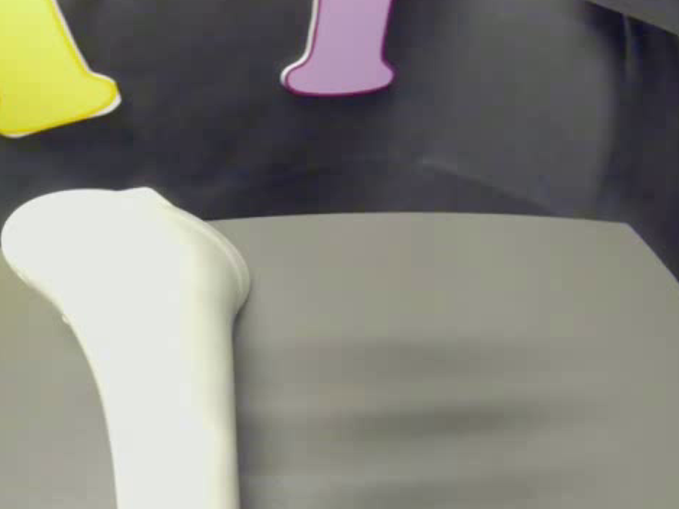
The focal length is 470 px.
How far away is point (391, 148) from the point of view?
624 millimetres

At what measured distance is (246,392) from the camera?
0.629 feet

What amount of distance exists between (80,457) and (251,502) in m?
0.076

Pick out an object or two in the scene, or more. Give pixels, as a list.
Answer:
- white steamer (165, 407)

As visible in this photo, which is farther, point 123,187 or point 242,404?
point 123,187

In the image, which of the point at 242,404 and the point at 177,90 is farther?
the point at 177,90

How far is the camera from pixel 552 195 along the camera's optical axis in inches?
26.13

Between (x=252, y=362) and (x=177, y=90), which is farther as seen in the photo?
(x=177, y=90)

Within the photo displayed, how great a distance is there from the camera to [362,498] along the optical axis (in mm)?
154

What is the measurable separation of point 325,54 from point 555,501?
52.7 centimetres

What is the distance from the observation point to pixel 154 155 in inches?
20.91

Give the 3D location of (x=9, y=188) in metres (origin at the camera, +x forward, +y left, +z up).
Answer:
(0.473, 0.381, 0.116)

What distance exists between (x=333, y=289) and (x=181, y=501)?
167mm

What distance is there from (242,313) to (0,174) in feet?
1.434

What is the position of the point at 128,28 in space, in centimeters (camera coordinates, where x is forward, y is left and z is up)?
(41.4, 18.6, 28.9)

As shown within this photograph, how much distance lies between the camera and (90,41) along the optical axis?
0.406 metres

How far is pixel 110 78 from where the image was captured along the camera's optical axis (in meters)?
0.445

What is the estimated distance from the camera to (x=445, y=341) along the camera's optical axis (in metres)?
0.226
